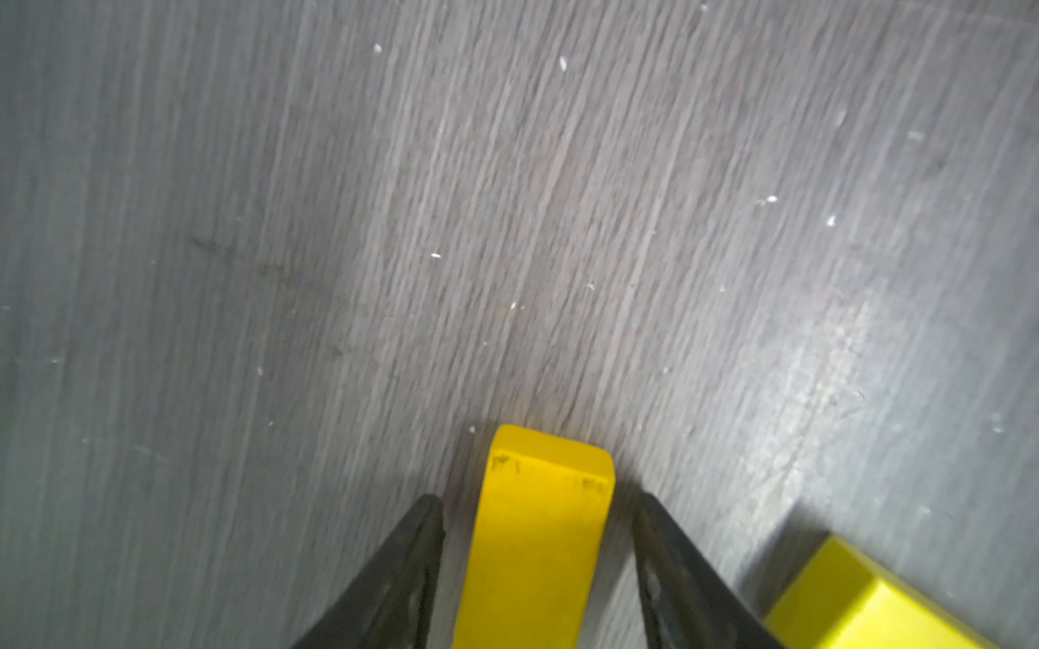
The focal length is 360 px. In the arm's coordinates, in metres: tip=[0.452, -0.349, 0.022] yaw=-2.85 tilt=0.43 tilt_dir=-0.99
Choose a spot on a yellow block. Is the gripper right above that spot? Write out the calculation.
Yellow block: at (546, 494)
Where the gripper would land: (529, 517)
Error right in the picture ≈ 0.006 m
Error up in the picture ≈ 0.016 m
Picture right, in the arm's axes = (cos(yaw), sin(yaw)) = (cos(-2.85), sin(-2.85)) = (-0.958, -0.287)
Picture up, in the arm's axes = (-sin(yaw), cos(yaw)) = (0.287, -0.958)
Move = error right * picture right + error up * picture up = 0.006 * (-0.958, -0.287) + 0.016 * (0.287, -0.958) = (-0.001, -0.017) m
New position = tip + move = (0.452, -0.349) + (-0.001, -0.017) = (0.451, -0.366) m
Length of the move = sqrt((-0.001)^2 + (-0.017)^2) = 0.017 m
Lined up (within 0.02 m)? 0.017 < 0.02, so yes
